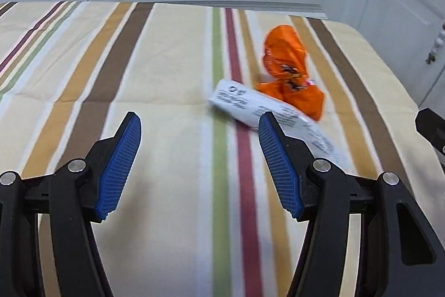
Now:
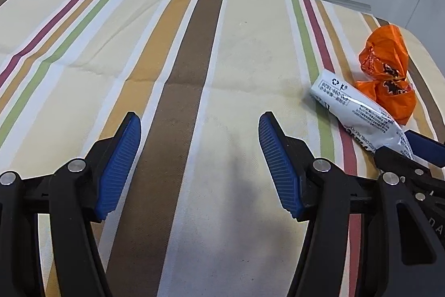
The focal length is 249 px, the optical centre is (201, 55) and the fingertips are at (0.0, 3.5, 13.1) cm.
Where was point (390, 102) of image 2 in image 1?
[293, 99]
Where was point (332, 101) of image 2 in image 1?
[230, 107]
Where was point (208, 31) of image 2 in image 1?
[126, 53]
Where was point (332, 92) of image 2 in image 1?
[229, 99]
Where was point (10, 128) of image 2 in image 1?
out of view
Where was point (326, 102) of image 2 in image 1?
[225, 107]
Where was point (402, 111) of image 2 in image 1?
[306, 107]
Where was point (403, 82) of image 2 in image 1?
[301, 78]
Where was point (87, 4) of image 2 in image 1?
[34, 41]
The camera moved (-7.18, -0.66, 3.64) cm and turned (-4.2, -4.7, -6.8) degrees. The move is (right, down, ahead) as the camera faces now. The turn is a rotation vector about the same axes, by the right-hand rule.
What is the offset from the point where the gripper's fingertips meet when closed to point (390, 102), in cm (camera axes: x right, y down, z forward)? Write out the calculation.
Match in image 1: (293, 99)
Lens distortion: too large to triangulate
Depth ~ 16.9 cm
Right of the camera ~ 16.6 cm
Down from the camera ~ 4.1 cm
Offset = (right, down, depth) - fingertips = (16.6, 4.1, 16.9) - (0.0, 3.5, 13.1) = (16.6, 0.6, 3.8) cm
Between the fingers? no
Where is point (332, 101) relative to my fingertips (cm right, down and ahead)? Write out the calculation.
Match in image 1: (230, 107)
Lens distortion: too large to triangulate
Depth ~ 17.0 cm
Right of the camera ~ 10.1 cm
Down from the camera ~ 3.5 cm
Offset = (right, down, depth) - fingertips = (10.1, 3.5, 17.0) - (0.0, 3.5, 13.1) = (10.1, 0.0, 3.9) cm
Between the fingers? no
